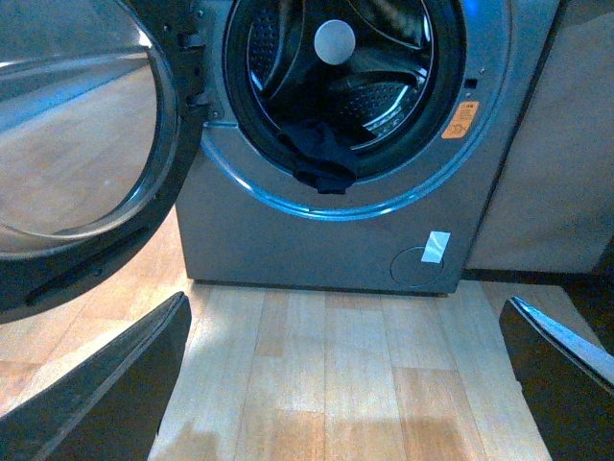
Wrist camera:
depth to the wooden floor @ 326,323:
0.838 m
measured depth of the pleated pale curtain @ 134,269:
Can't see any pleated pale curtain
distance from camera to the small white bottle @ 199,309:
No small white bottle in view
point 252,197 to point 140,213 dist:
0.252 m
